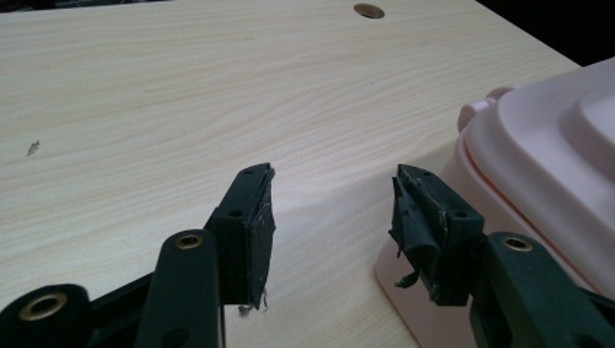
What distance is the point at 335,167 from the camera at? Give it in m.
The point at 335,167 sits about 0.280 m away.
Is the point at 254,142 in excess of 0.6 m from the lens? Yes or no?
No.
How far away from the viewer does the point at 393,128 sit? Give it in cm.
32.4 cm or so.
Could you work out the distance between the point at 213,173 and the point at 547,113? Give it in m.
0.217 m or so.
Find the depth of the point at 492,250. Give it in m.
Roughly 0.067 m from the viewpoint.
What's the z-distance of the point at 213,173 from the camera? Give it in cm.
The camera is 25.5 cm from the point at 213,173.
